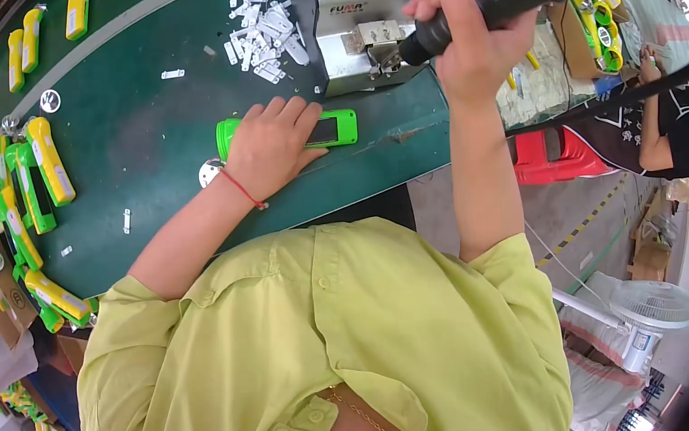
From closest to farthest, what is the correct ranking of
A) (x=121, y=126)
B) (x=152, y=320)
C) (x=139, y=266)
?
(x=152, y=320) < (x=139, y=266) < (x=121, y=126)

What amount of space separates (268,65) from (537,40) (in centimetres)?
51.4

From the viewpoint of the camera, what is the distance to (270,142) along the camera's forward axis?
0.258 meters

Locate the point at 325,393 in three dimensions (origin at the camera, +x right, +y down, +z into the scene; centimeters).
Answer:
(-1.0, 13.4, 17.7)

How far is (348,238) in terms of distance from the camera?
0.965ft

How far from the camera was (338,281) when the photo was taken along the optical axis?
0.795 feet

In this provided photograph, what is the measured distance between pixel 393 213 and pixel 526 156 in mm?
944

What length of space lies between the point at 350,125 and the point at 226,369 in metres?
0.278

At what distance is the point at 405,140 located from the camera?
14.01 inches

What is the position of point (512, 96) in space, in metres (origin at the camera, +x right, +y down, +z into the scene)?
(0.292, -0.191, 0.376)

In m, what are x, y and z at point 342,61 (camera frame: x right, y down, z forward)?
(0.002, -0.158, 0.257)

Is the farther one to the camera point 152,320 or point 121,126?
point 121,126

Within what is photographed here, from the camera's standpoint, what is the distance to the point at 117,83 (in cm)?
27.2

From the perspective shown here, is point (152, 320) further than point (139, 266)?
No

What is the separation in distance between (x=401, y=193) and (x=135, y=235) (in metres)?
0.484

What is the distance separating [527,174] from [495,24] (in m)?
1.176

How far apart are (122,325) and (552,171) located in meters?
1.316

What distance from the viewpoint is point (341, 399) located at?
17.1cm

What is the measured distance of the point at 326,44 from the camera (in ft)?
0.821

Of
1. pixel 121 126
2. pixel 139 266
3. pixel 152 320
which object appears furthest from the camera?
pixel 121 126

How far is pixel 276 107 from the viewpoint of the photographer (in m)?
0.275

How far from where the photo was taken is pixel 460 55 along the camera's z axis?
13.5 centimetres
